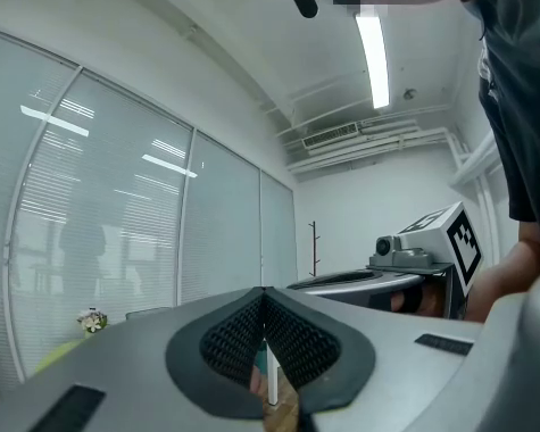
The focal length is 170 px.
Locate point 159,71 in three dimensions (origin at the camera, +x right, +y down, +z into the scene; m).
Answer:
(-0.998, -1.306, 1.076)

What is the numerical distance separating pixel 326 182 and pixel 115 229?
10.011 feet

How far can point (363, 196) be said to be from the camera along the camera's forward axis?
2718 millimetres

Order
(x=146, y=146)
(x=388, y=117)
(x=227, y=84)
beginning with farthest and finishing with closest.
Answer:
(x=388, y=117) → (x=227, y=84) → (x=146, y=146)

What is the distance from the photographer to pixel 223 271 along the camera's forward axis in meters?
1.54

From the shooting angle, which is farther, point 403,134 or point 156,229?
point 403,134

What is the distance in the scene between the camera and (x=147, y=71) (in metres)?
0.97

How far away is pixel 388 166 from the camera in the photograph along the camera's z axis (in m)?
2.60

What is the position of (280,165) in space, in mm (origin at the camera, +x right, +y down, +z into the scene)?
(175, -845, 2786)

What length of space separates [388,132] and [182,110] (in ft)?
9.08

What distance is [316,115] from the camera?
2555mm

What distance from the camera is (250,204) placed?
2.02m

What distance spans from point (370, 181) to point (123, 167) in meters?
3.27

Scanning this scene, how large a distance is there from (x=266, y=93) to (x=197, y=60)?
1.02 m

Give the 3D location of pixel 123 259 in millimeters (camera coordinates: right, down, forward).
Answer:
(-916, 292, 868)

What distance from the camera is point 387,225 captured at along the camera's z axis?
247.6cm

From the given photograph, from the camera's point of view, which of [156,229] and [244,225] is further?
[244,225]

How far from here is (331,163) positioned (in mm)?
2751

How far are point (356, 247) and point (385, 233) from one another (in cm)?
52.1

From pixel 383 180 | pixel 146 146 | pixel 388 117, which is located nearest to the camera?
pixel 146 146

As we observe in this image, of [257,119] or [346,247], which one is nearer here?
[257,119]

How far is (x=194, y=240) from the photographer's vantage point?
1.33 m

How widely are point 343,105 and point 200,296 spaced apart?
3.13 meters
